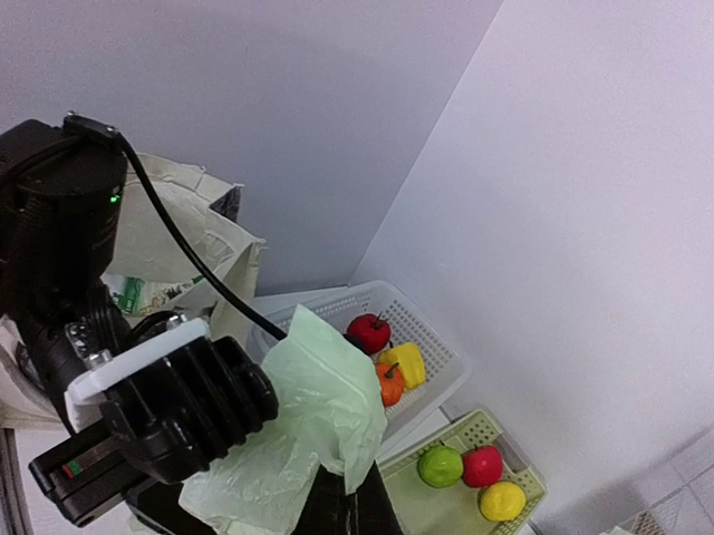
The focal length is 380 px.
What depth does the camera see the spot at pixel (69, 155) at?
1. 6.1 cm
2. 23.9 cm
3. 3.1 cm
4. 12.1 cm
4. 12.1 cm
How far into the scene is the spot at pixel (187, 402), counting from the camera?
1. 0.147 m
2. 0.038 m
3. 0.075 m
3. 0.075 m
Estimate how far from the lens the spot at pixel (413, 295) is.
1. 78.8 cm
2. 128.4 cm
1. 78.8 cm
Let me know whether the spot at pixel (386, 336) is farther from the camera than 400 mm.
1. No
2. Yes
2. Yes
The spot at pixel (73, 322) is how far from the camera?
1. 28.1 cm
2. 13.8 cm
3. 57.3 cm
2. 13.8 cm
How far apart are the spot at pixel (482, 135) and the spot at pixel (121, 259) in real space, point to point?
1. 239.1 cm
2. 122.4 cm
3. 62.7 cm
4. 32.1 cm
3. 62.7 cm
